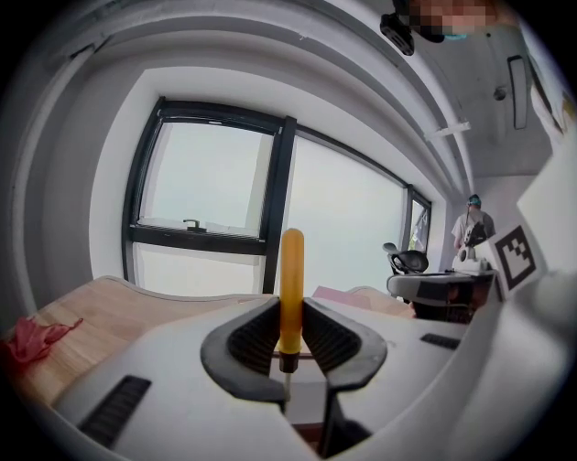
As seen in the photo, which lies farther from the camera: the spot at (174, 172) or the upright screwdriver at (291, 290)?
the spot at (174, 172)
Tell me which of the spot at (212, 239) and the spot at (416, 209) is more distant from the lens.
the spot at (416, 209)
Which lies at a shorter distance from the camera: the spot at (378, 210) or the spot at (337, 173)?
the spot at (337, 173)
The upright screwdriver at (291, 290) from the spot at (212, 239), distance?
786 mm
Which sits closer to the camera, the spot at (223, 140) or the spot at (328, 253), in this frame?
the spot at (223, 140)
I want to know how far the spot at (328, 253) is from the spot at (174, 172).
1244 mm
